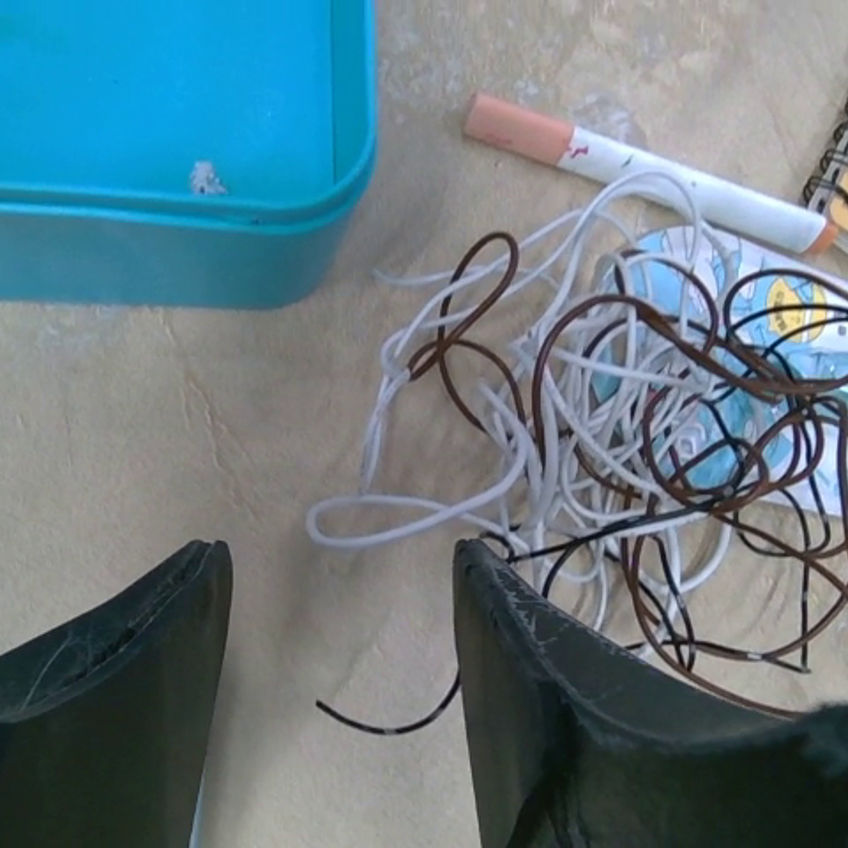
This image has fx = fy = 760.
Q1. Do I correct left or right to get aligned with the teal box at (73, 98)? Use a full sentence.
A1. To line up with the teal box, the gripper must shift left.

